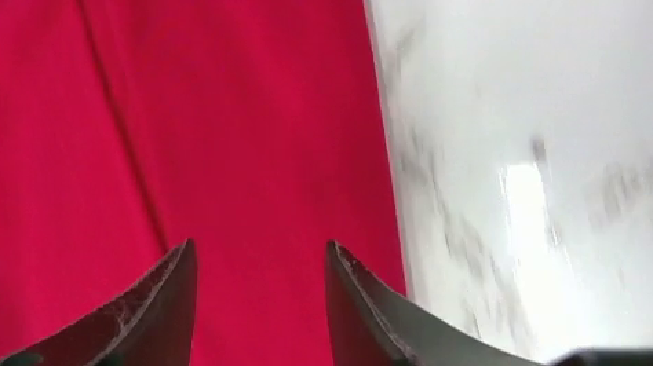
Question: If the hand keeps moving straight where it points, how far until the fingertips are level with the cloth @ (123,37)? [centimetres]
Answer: Roughly 9.5 centimetres

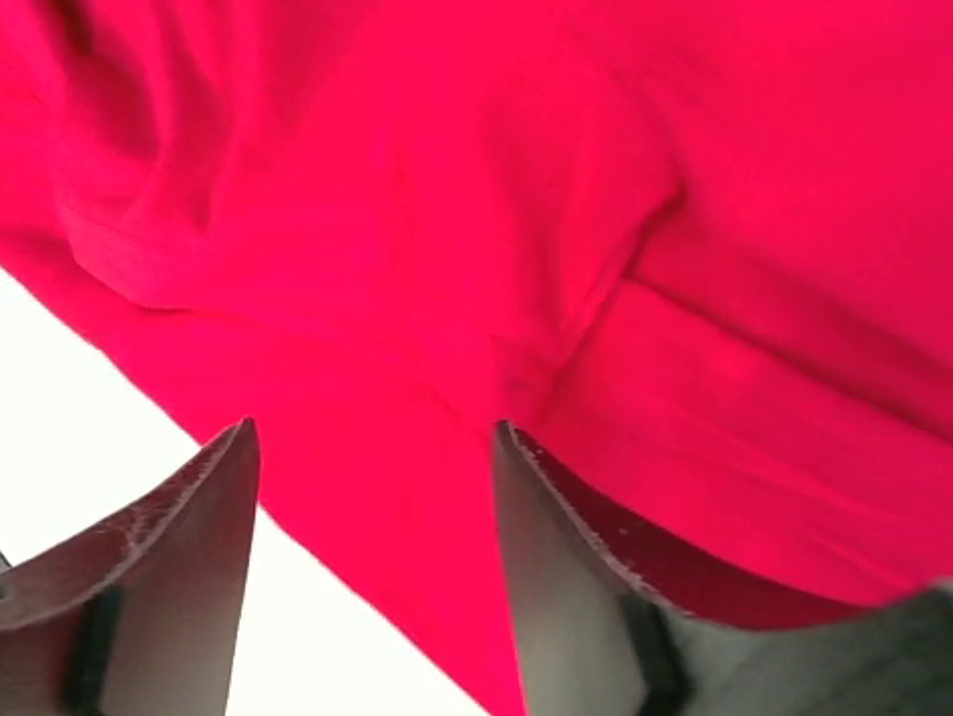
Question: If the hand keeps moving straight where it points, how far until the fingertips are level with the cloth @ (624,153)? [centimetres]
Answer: Roughly 5.7 centimetres

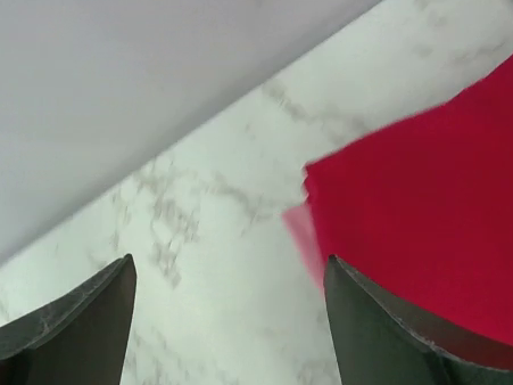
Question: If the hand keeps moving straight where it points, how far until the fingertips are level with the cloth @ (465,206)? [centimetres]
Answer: Roughly 8.5 centimetres

